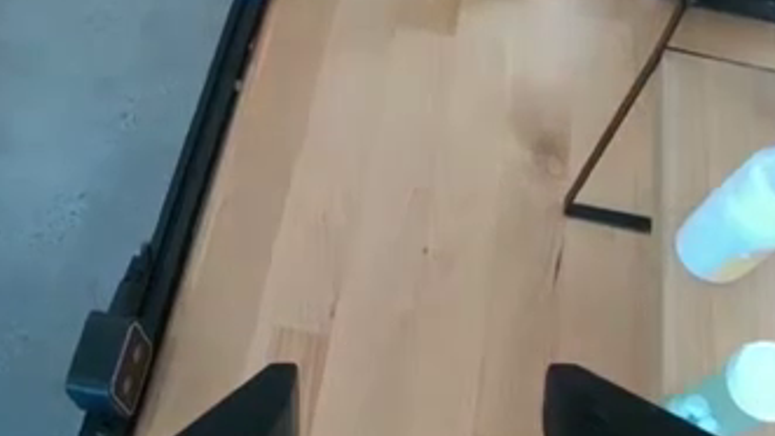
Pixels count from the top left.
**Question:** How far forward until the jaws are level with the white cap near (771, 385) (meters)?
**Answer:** About 0.126 m.

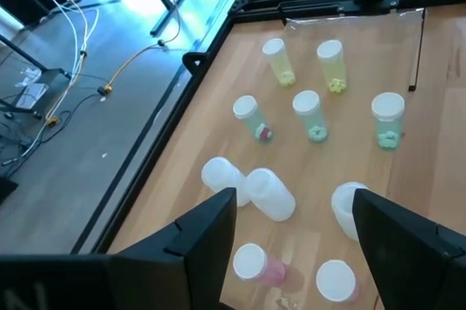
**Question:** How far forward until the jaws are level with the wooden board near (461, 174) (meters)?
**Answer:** About 0.258 m.

